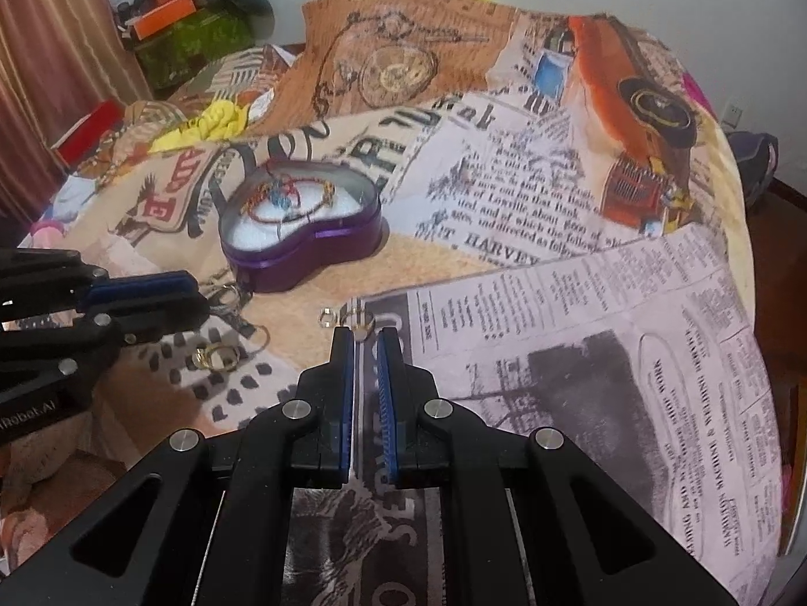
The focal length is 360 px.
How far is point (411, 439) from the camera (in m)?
0.072
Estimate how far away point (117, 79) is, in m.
1.374
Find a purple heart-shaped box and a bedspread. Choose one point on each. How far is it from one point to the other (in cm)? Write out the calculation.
Purple heart-shaped box: pixel (306, 239), depth ~ 20.0 cm
Bedspread: pixel (544, 216), depth ~ 21.5 cm
Difference across the image ~ 15.4 cm
Depth difference = 21.5 - 20.0 = 1.5 cm
Total distance = sqrt(difference across the image**2 + depth difference**2) = sqrt(15.4**2 + 1.5**2) = 15.5 cm
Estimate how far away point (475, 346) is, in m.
0.167
